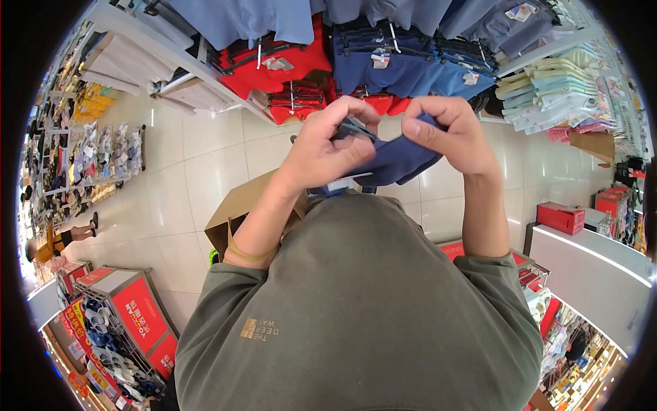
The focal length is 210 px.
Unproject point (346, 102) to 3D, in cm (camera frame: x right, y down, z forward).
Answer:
(0.7, -11.2, 19.7)

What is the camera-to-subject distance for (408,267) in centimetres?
21.7

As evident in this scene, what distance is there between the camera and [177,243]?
1553 mm

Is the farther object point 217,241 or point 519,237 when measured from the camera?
point 519,237

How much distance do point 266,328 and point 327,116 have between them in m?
0.215

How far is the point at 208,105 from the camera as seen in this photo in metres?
0.738

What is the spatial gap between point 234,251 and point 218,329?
0.140 metres

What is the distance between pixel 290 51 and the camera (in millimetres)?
500

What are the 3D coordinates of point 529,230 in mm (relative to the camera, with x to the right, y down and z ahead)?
(2031, 221, 1550)

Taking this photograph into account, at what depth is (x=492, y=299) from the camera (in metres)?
0.190

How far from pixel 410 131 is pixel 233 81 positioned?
66.6cm

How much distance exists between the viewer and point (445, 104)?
0.165 m

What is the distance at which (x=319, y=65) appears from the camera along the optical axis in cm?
64.5

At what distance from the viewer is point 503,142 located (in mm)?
1373

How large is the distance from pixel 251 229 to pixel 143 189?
221.1 cm

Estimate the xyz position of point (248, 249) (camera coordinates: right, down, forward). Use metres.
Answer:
(-0.135, 0.058, 0.289)

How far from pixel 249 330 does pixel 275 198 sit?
163 mm

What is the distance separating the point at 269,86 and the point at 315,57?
23.3 cm

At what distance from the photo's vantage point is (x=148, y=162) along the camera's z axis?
4.436 feet
